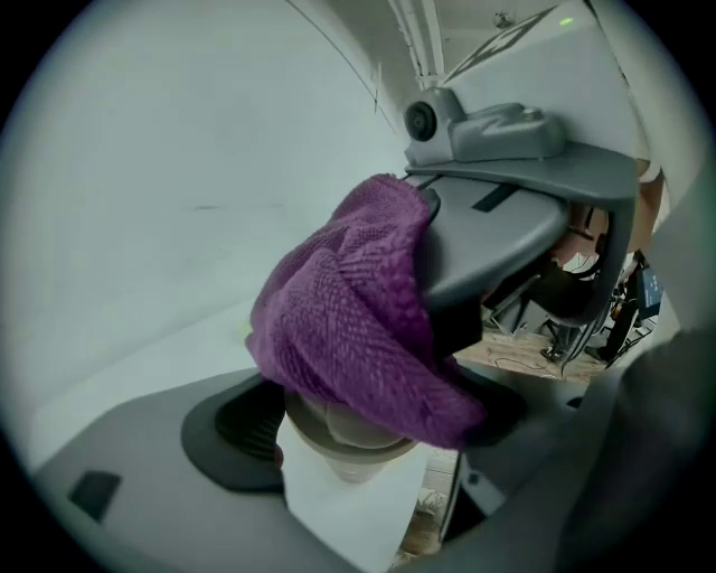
What's the depth to point [227, 303]? No need to be exact.
Answer: 0.48 meters.
Kindly provide the distance between point [396, 165] and point [227, 303]. No need to be exact.
Answer: 2.25 meters.
How far is point [213, 246] to point [228, 271]? No need to be exact.
Answer: 0.10 meters.
I need to know if point [229, 152] is closer than 0.7 meters to the camera. Yes or no?
Answer: Yes.
the depth at point [228, 271]? No need to be exact.
Answer: 0.47 meters.
